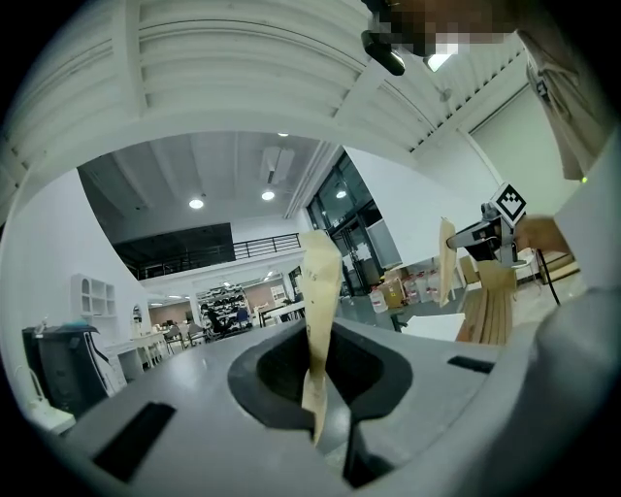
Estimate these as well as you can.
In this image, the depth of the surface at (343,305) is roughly 4.56 m.
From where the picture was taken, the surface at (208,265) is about 6.03 m away.
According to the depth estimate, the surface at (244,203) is 6.96 m from the camera.
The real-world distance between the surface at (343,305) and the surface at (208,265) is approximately 6.18 m.
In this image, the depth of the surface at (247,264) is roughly 6.17 m.
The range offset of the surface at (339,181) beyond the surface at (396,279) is 2.17 m.
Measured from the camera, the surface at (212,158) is 4.38 m away.
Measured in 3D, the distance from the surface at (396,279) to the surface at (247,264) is 5.71 m.
